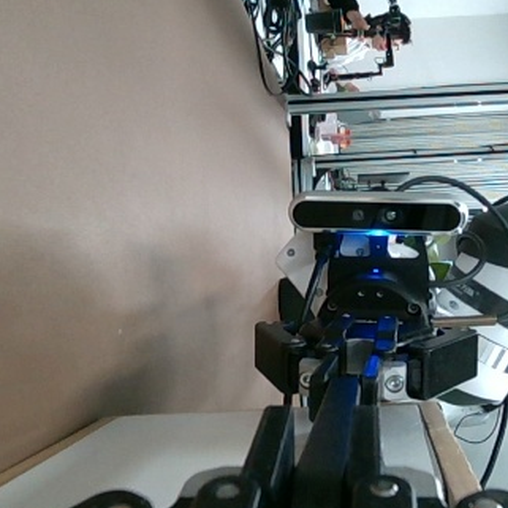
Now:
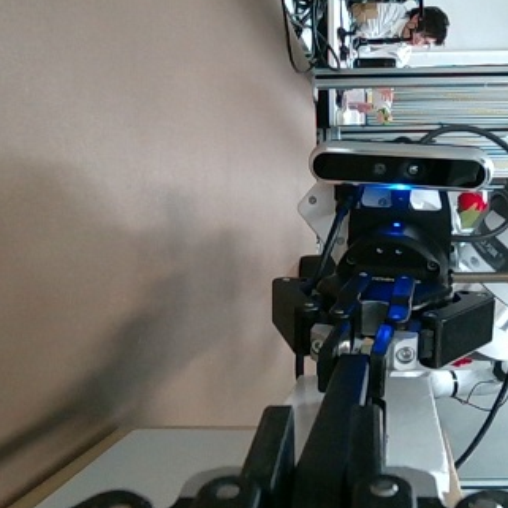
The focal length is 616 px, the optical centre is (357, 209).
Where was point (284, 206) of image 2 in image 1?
[261, 225]
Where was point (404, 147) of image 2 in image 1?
moved
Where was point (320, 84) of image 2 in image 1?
[293, 110]
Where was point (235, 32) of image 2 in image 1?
[208, 45]
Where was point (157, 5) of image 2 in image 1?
[131, 3]
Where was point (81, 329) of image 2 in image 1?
[60, 310]
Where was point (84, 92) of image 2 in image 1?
[61, 73]
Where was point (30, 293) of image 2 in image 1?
[9, 263]
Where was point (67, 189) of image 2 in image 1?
[45, 165]
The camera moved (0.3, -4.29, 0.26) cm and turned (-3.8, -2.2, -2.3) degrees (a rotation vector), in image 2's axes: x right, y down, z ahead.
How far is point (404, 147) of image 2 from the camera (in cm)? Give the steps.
In image 1: it moved, so can't triangulate
Estimated depth ≈ 37.7 cm
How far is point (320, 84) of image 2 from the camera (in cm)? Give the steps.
In image 1: (293, 110)
Lens distortion: small
Corrected for the turn = (293, 110) rotated by (3.8, 2.2, 2.3) degrees = (321, 66)
Shift in y = 66 - 84 = -18 px
Pixels from centre = 66 - 209 = -143 px
Depth = (focal length · move down - pixels from centre · move ahead) / shift = (616 · (-4.29) - (-143) · 0.26) / (-18) = (-2642.64 - (-37.18)) / (-18) = -2605.46 / (-18) = 144.7 cm
